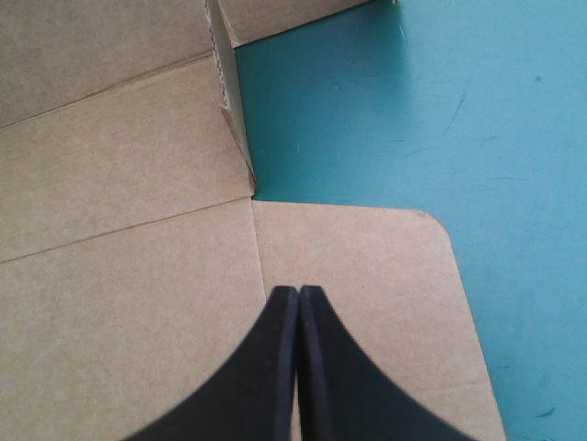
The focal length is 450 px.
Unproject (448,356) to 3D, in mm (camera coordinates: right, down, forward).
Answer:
(72, 73, 210)

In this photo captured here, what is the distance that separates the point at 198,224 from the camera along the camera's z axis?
0.263 metres

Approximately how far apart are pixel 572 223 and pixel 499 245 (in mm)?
33

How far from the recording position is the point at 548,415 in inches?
7.67

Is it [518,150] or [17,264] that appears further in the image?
[17,264]

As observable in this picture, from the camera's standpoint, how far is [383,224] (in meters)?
0.234

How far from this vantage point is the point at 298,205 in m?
0.249

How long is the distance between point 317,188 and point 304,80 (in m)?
0.068

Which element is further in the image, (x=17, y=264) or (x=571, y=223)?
(x=17, y=264)

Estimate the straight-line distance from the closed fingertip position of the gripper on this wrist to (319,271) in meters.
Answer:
0.115

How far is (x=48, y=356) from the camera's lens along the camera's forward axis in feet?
0.885

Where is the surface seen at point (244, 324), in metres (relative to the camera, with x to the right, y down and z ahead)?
(-0.026, 0.067, 0.241)

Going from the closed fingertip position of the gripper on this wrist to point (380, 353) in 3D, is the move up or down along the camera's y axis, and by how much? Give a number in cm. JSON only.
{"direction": "down", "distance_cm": 4.2}

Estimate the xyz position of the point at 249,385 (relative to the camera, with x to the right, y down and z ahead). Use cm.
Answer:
(-0.7, 3.0, 7.4)

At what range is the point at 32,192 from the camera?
0.303m

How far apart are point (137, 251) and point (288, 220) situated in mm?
95

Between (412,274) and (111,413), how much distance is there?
0.179 metres

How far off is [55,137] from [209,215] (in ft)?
0.431

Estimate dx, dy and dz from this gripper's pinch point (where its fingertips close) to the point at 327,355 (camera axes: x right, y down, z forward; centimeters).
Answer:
(0.5, -0.3, -3.8)

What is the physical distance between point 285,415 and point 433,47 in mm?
230

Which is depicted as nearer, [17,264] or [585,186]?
[585,186]

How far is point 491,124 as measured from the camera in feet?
0.759

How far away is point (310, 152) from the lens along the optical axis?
0.256 m

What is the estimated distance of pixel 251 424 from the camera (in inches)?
2.44

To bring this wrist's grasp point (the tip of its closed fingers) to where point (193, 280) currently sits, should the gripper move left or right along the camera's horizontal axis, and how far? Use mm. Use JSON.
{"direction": "left", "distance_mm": 57}
